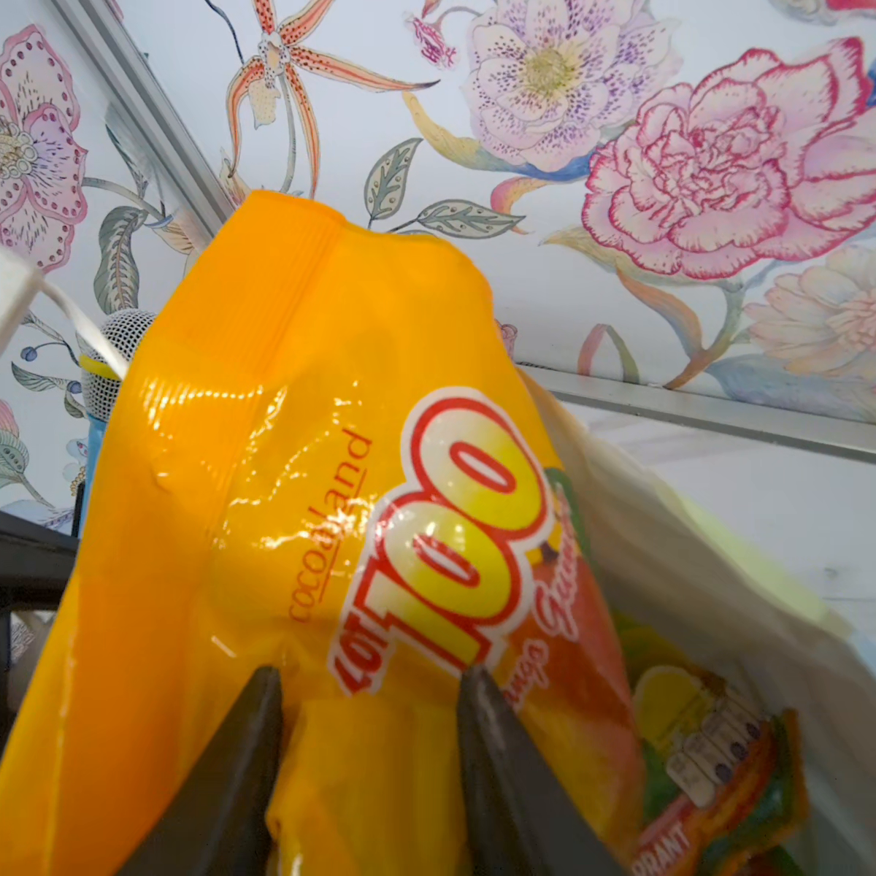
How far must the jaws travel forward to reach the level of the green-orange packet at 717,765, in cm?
1.7 cm

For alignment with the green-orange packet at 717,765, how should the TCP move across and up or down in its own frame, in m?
Right 0.097 m, down 0.053 m

